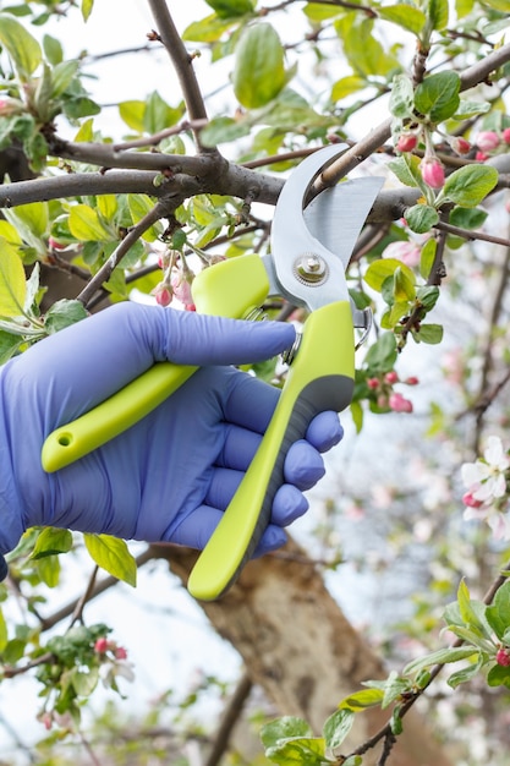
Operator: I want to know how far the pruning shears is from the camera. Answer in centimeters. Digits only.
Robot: 57.3
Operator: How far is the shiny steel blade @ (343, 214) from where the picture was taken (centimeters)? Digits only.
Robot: 62.7
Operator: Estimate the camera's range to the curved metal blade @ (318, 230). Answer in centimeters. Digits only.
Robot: 62.7
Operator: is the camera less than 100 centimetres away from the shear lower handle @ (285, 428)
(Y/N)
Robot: Y
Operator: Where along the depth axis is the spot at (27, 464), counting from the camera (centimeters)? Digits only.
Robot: 56.3
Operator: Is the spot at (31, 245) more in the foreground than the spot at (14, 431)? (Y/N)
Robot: N
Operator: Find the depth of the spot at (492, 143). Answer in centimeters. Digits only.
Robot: 76.1
